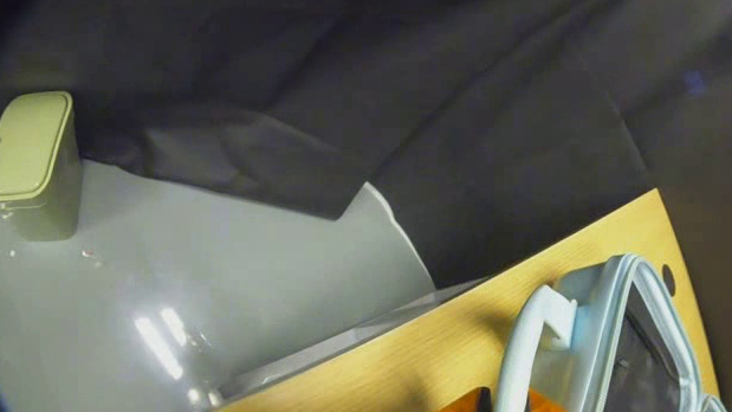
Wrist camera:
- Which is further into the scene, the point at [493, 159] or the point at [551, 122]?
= point at [493, 159]
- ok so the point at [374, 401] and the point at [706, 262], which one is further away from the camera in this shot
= point at [706, 262]
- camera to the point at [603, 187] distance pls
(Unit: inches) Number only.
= 22.7
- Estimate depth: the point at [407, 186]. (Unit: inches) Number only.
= 37.0
